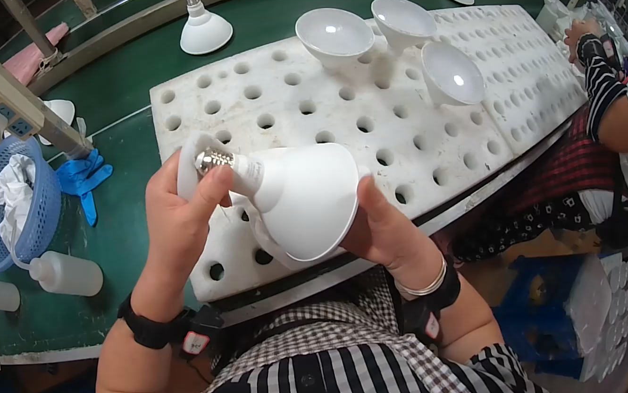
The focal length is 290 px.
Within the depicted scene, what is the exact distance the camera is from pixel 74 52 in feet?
1.463

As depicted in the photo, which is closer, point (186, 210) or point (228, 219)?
point (186, 210)

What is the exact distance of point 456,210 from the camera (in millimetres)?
435

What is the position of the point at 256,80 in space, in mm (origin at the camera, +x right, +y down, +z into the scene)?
(-90, -191, 443)

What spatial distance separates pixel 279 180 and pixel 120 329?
22.3cm

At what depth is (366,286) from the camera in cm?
56.2

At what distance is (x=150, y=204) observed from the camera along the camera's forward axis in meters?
0.211

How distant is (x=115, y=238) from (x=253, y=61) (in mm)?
383

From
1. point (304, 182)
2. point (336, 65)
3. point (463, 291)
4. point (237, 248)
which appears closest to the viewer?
point (304, 182)

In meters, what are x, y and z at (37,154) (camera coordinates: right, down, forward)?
(-0.454, -0.063, 0.312)

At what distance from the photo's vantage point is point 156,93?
0.424m

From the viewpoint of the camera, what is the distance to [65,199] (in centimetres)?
39.6

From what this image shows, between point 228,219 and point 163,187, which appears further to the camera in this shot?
point 228,219

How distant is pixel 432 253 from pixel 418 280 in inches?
1.26

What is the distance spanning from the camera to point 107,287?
36.0cm

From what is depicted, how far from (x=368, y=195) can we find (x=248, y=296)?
0.812ft

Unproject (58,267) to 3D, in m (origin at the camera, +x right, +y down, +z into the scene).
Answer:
(-0.332, 0.105, 0.264)

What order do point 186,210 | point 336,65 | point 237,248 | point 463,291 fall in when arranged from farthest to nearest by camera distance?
point 336,65 → point 237,248 → point 463,291 → point 186,210

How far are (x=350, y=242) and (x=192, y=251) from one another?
15.9cm

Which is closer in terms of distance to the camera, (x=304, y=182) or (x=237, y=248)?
(x=304, y=182)

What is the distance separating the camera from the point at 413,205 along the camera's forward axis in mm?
393

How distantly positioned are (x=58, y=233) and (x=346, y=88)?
0.585 metres

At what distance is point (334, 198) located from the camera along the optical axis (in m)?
0.233
